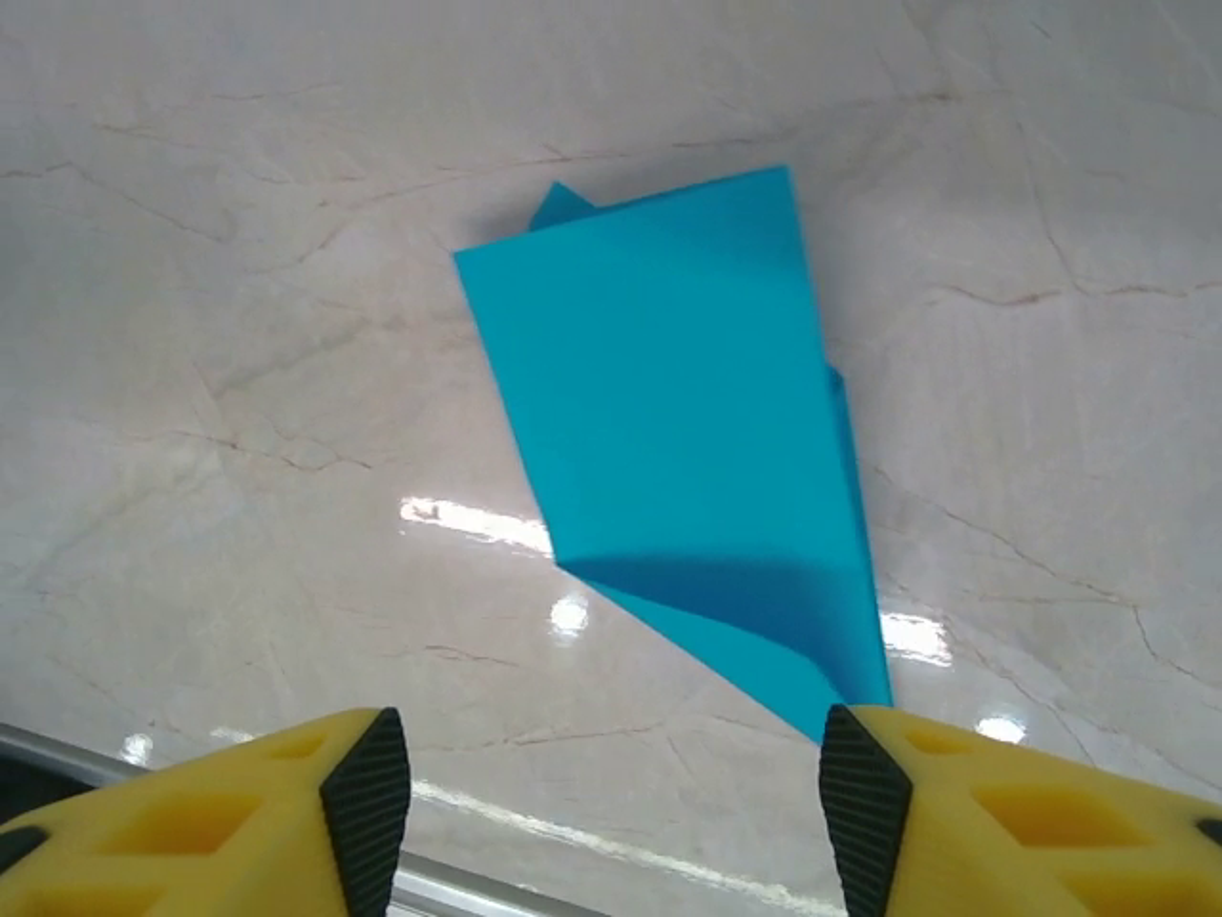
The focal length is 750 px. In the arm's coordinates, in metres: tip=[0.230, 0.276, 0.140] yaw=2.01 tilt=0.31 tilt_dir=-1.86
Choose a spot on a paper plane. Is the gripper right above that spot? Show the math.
Paper plane: at (669, 440)
Going straight down, the gripper lands at: (718, 471)
Error right in the image ≈ -0.015 m
Error up in the image ≈ 0.008 m
Image right, in the arm's axes = (cos(yaw), sin(yaw)) = (cos(2.01), sin(2.01)) = (-0.425, 0.905)
Image up, in the arm's axes = (-sin(yaw), cos(yaw)) = (-0.905, -0.425)
Move = error right · image right + error up · image up = -0.015 · (-0.425, 0.905) + 0.008 · (-0.905, -0.425) = (-0.001, -0.017) m
Target = tip + move = (0.230, 0.276) + (-0.001, -0.017) = (0.229, 0.259) m
Length of the move = √((-0.001)² + (-0.017)²) = 0.017 m
Lined up (within 0.02 m)? 0.017 < 0.02, so yes
